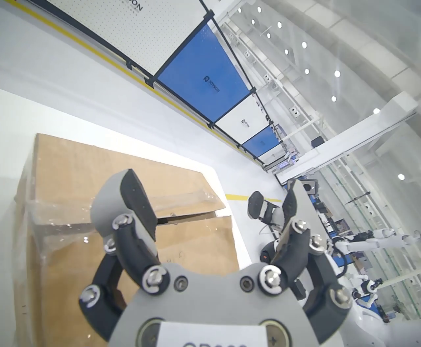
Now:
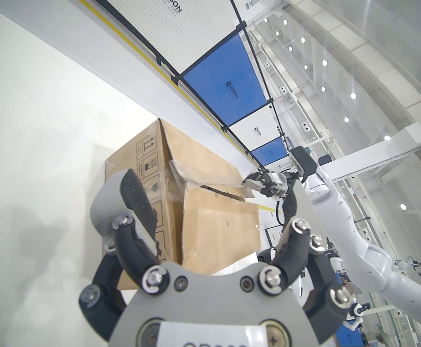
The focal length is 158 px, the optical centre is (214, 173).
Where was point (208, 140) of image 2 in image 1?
[194, 139]
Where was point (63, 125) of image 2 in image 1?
out of view
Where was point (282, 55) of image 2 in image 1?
[261, 43]
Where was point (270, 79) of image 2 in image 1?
[252, 69]
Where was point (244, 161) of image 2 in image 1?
[236, 156]
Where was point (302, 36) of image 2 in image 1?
[278, 21]
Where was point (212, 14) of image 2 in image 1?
[176, 7]
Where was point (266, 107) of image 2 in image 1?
[250, 97]
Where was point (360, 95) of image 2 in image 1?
[344, 72]
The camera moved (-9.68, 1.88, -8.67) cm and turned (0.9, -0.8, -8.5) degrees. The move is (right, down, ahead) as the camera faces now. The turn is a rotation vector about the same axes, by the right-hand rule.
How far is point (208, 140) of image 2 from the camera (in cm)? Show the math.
Same point in image 1: (194, 139)
Lens distortion: small
With the camera's turn undone = (194, 139) rotated by (-0.9, 0.8, 8.5) degrees = (201, 139)
Parallax in x = 201 - 208 = -7 px, too small to triangulate
Estimated depth: about 256.9 cm
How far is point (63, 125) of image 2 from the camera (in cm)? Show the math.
Same point in image 1: out of view, so can't triangulate
Estimated depth: about 27.1 cm
